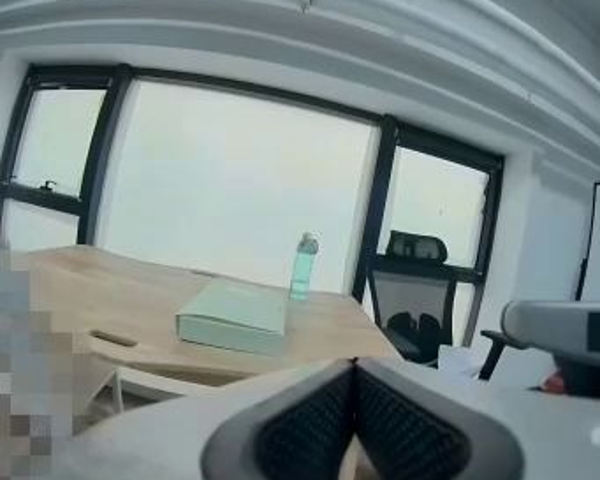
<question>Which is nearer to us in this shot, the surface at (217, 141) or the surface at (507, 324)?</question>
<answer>That would be the surface at (507, 324).</answer>
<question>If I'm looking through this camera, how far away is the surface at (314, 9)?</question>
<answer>Estimated at 0.94 m.</answer>
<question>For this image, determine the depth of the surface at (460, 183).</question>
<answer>Roughly 1.51 m from the viewpoint.</answer>
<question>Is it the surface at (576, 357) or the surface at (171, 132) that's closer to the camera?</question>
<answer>The surface at (576, 357) is closer to the camera.</answer>
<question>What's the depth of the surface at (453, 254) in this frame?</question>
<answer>Close to 1.56 m.</answer>
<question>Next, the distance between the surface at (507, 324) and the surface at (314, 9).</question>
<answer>Looks like 1.35 m.</answer>
